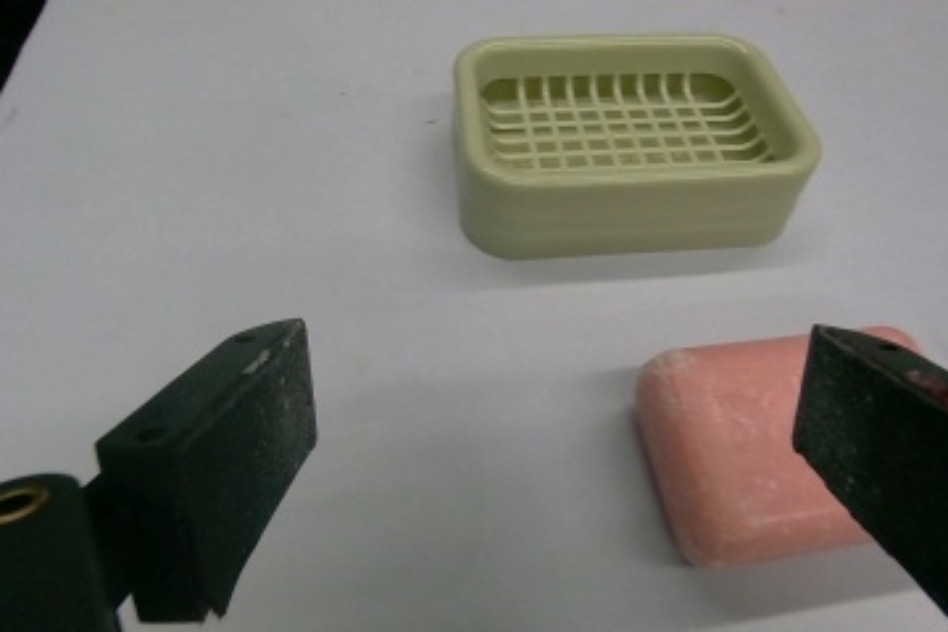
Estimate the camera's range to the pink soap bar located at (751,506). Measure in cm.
12.5 centimetres
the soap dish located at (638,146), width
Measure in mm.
121 millimetres
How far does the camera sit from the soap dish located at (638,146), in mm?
212 millimetres
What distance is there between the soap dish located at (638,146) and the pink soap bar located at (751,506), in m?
0.136 metres
